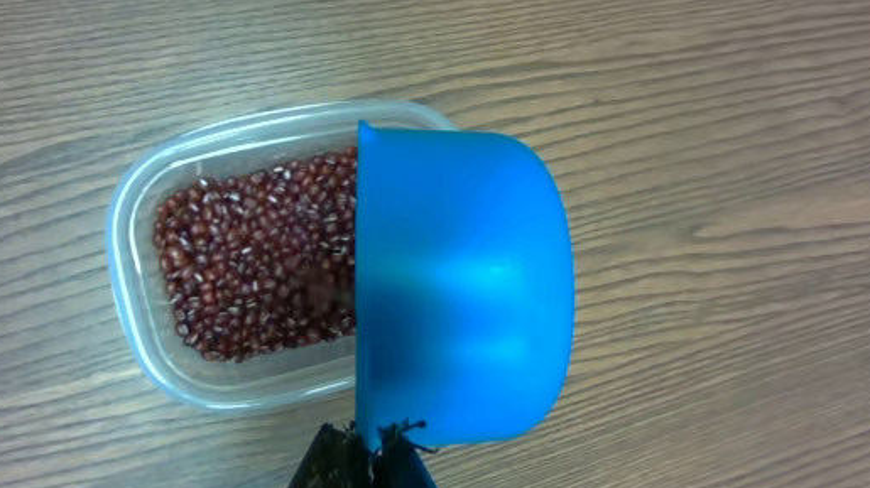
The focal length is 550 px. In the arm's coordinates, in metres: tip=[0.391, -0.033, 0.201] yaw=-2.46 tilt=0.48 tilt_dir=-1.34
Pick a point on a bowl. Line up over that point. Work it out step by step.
Bowl: at (237, 146)
Going straight down, the gripper lands at: (300, 332)
Gap right in the picture ~ -0.028 m
Gap up in the picture ~ 0.082 m
Picture right, in the arm's axes = (cos(yaw), sin(yaw)) = (cos(-2.46), sin(-2.46)) = (-0.777, -0.630)
Picture up, in the arm's axes = (-sin(yaw), cos(yaw)) = (0.630, -0.777)
Move = gap right * picture right + gap up * picture up = -0.028 * (-0.777, -0.630) + 0.082 * (0.630, -0.777) = (0.073, -0.046) m
New position = tip + move = (0.391, -0.033) + (0.073, -0.046) = (0.464, -0.079) m
Length of the move = sqrt(0.073**2 + (-0.046)**2) = 0.086 m
Lined up before moving (within 0.02 m)? 0.086 >= 0.02, so no
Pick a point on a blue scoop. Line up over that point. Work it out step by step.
Blue scoop: at (485, 370)
Going straight down, the gripper lands at: (300, 332)
Gap right in the picture ~ 0.020 m
Gap up in the picture ~ 0.015 m (measured in the arm's xy plane; from this camera angle, the point appears below the landing spot)
Picture right, in the arm's axes = (cos(yaw), sin(yaw)) = (cos(-2.46), sin(-2.46)) = (-0.777, -0.630)
Picture up, in the arm's axes = (-sin(yaw), cos(yaw)) = (0.630, -0.777)
Move = gap right * picture right + gap up * picture up = 0.020 * (-0.777, -0.630) + 0.015 * (0.630, -0.777) = (-0.006, -0.024) m
New position = tip + move = (0.391, -0.033) + (-0.006, -0.024) = (0.385, -0.057) m
Length of the move = sqrt((-0.006)**2 + (-0.024)**2) = 0.025 m
Lined up before moving (within 0.02 m)? 0.025 >= 0.02, so no
